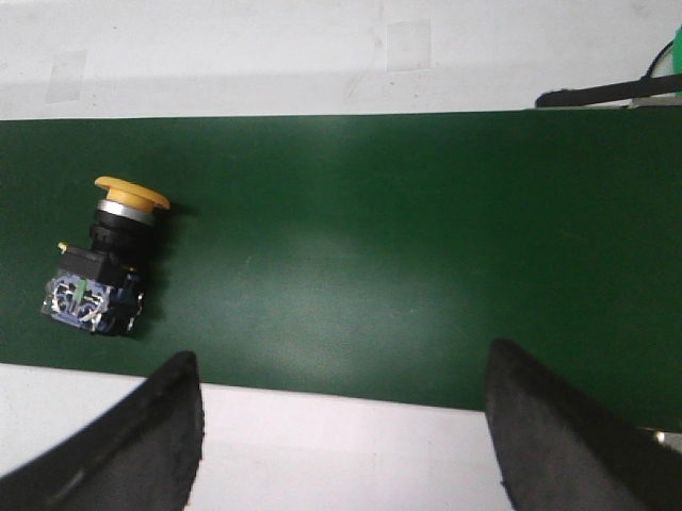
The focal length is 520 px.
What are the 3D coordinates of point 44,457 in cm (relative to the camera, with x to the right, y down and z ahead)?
(-4.1, 3.0, 7.5)

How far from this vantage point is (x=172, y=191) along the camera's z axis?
0.306 metres

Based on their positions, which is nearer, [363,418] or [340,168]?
[340,168]

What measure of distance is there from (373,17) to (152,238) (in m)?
0.234

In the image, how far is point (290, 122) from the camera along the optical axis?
0.301m

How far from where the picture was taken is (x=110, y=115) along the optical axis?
16.52 inches

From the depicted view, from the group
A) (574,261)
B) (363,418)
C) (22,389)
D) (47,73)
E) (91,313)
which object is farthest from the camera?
(47,73)

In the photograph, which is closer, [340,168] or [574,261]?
[574,261]

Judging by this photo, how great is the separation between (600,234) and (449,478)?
15.6cm

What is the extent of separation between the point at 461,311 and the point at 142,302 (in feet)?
0.563

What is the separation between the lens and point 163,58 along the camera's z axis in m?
0.427

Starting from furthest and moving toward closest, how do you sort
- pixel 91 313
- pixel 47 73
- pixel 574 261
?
pixel 47 73, pixel 91 313, pixel 574 261

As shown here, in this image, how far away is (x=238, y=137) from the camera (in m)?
0.306

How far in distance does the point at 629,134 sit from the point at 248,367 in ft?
0.725

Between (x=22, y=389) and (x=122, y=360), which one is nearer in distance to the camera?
(x=122, y=360)

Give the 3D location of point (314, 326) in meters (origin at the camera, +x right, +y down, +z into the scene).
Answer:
(-0.011, 0.042, 0.265)

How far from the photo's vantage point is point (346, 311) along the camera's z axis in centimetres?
26.4

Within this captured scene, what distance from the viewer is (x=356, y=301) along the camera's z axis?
10.41 inches

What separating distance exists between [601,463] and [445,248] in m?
0.196

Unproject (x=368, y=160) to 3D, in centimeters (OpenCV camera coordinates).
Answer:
(1.7, -4.5, 28.5)

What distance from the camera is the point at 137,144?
320mm

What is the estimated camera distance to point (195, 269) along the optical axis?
28.9cm

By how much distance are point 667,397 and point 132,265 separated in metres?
0.266
